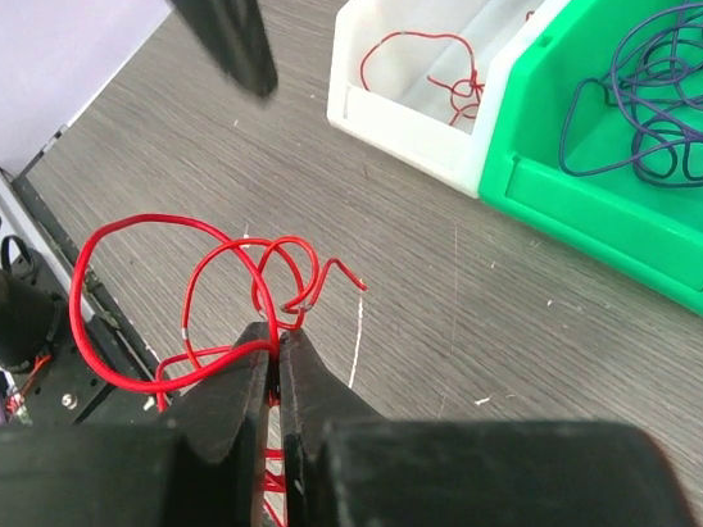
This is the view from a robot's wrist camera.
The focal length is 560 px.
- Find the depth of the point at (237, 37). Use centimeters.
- about 11.3 centimeters
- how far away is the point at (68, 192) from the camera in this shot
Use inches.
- about 19.9 inches
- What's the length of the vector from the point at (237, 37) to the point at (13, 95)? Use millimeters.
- about 622 millimeters
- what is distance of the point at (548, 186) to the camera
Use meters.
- about 0.261 meters
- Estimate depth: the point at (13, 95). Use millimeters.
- about 595 millimeters
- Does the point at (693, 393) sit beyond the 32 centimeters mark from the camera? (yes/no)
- no
